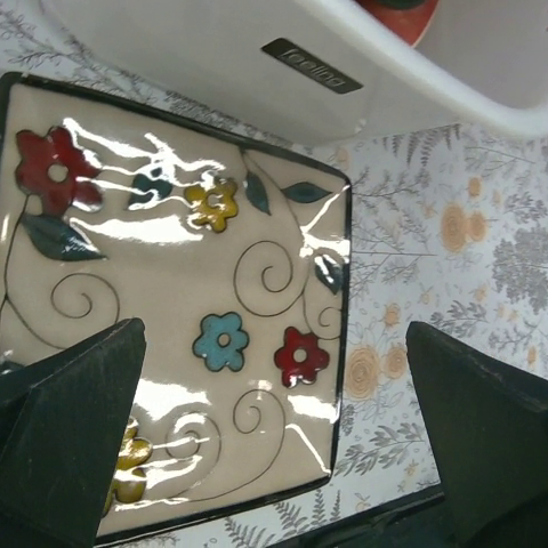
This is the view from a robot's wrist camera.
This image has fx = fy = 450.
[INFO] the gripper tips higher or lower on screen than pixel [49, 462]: higher
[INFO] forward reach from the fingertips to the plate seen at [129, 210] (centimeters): 9
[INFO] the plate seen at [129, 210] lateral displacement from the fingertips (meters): left: 0.07
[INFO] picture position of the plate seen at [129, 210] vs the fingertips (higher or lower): higher
